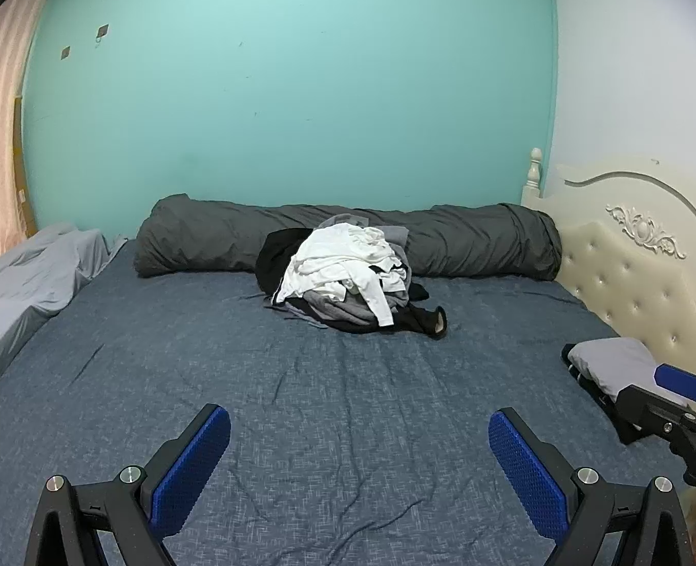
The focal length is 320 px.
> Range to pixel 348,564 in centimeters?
Roughly 31.4 centimetres.
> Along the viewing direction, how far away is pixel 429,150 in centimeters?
Roughly 127.5 centimetres.
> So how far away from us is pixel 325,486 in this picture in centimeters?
Roughly 44.5 centimetres.
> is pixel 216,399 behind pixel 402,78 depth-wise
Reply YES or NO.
NO.
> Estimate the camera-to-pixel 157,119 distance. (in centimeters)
Roughly 108.1 centimetres.
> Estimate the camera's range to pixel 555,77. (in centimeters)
Roughly 109.0 centimetres.
